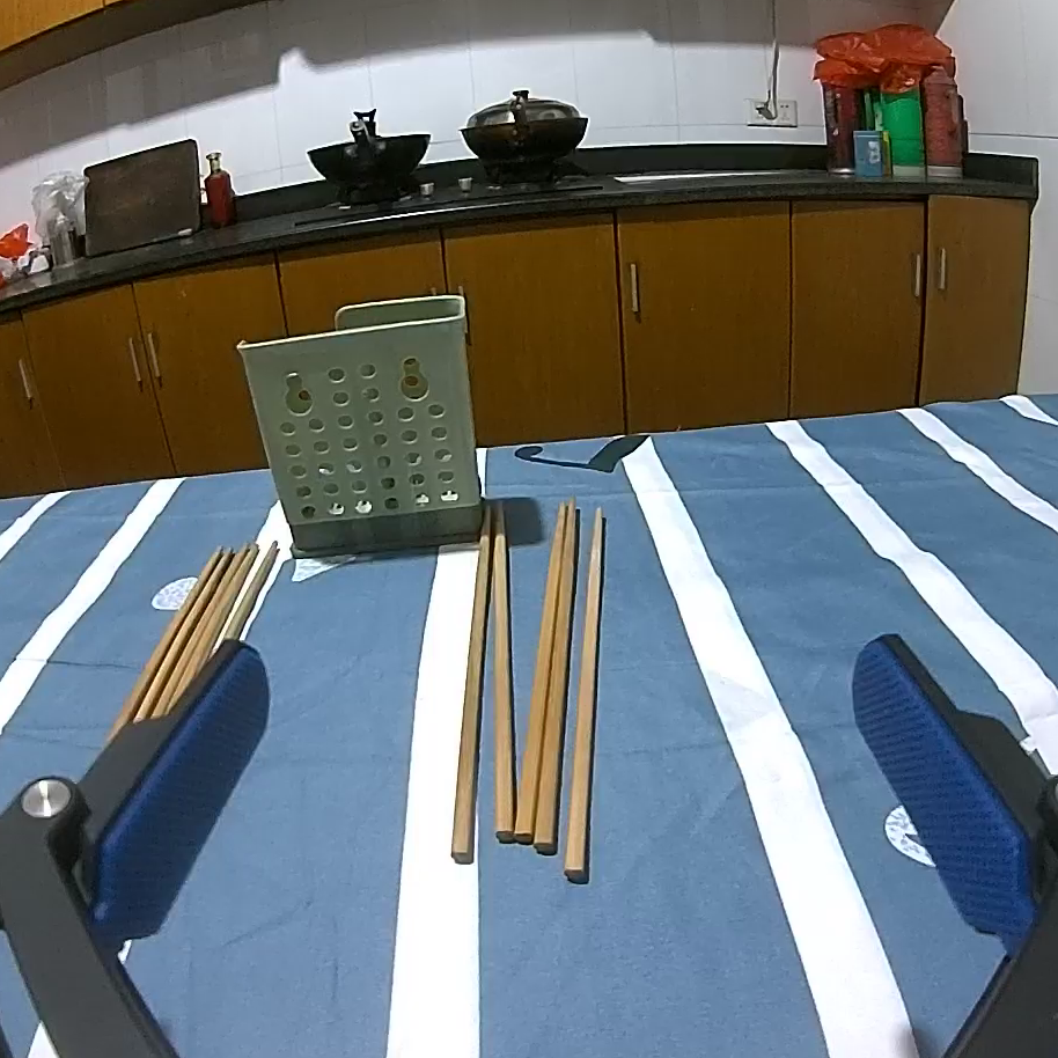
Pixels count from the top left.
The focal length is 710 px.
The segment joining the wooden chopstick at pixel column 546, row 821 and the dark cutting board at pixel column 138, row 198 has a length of 223.1 cm.
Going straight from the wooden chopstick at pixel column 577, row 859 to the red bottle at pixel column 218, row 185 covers 212.1 cm.
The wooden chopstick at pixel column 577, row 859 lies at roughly 22.2 cm from the camera.
